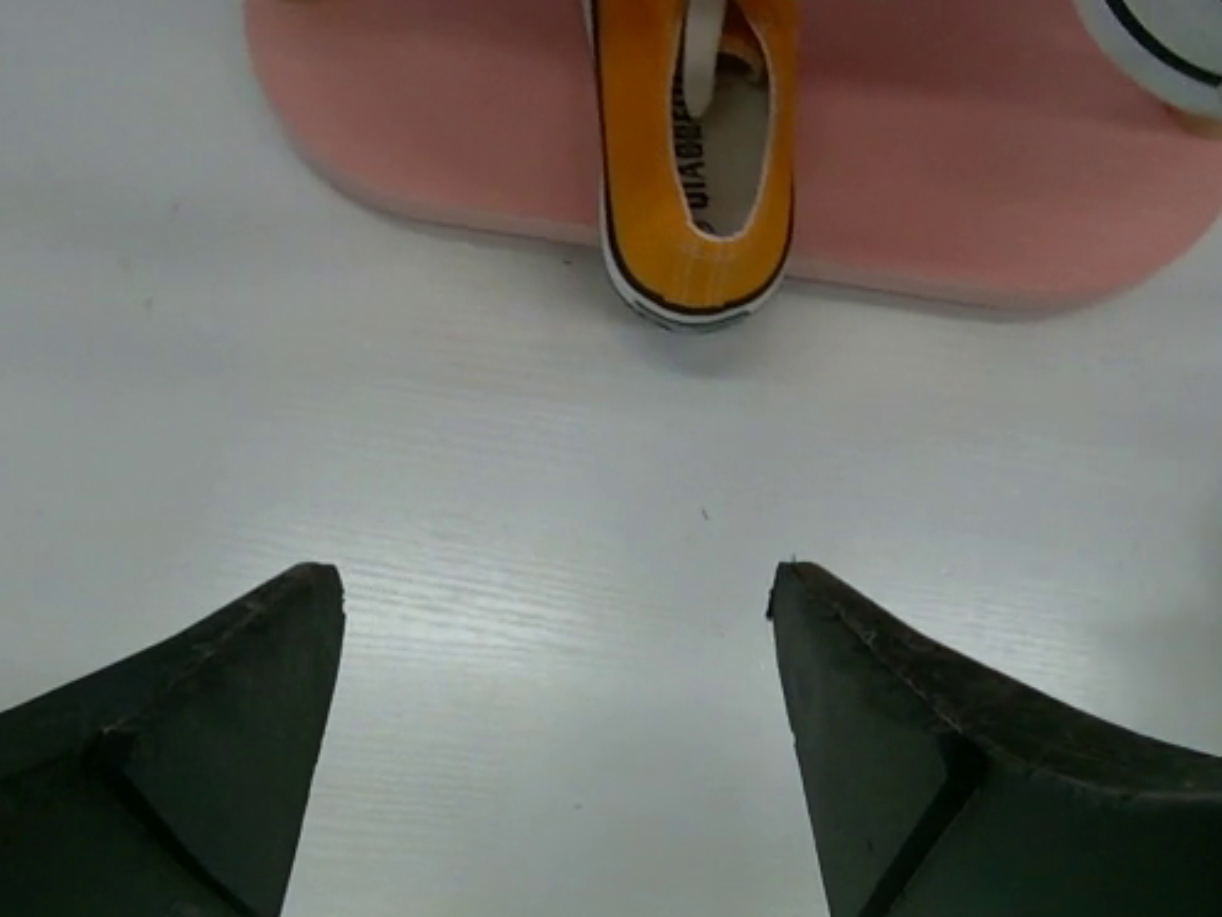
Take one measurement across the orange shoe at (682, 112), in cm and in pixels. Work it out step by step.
Physical size ≈ 6.5 cm
Endpoints: (602, 120), (794, 103)
Size in pixels = sqrt((794 - 602)^2 + (120 - 103)^2) = 193 px
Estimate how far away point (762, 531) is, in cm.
36.0
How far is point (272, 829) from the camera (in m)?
0.120
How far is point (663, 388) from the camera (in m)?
0.371
